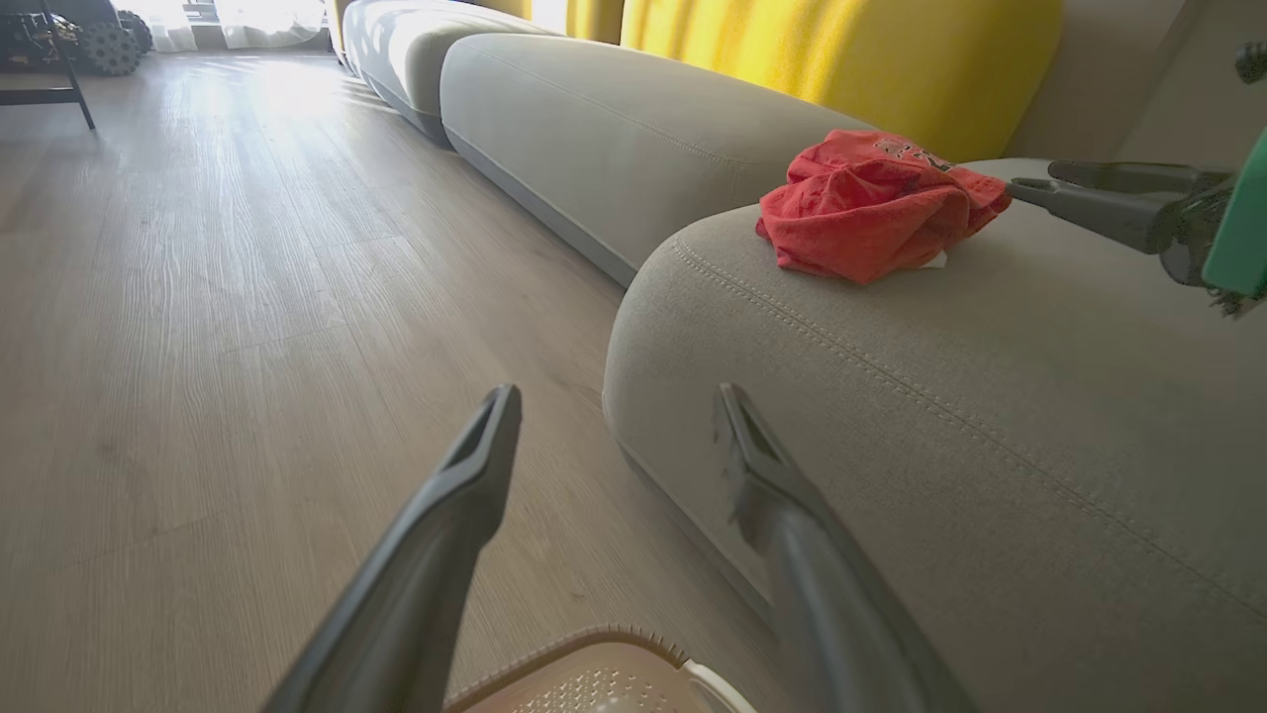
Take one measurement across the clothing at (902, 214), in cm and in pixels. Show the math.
Actual span ≈ 15.0 cm
Endpoints: (777, 188), (977, 230)
Span in the image = √((977 − 777)² + (230 − 188)²) = 204 px
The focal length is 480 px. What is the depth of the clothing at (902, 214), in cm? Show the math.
Distance from the camera = focal length × actual span / span in the image = 480 × 15.0 / 204 = 35.3 cm
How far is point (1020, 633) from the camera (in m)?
0.260
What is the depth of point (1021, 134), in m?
1.078
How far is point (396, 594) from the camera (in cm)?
6.4
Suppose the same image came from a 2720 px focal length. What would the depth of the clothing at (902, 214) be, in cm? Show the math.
Distance from the camera = focal length × actual span / span in the image = 2720 × 15.0 / 204 = 200.0 cm
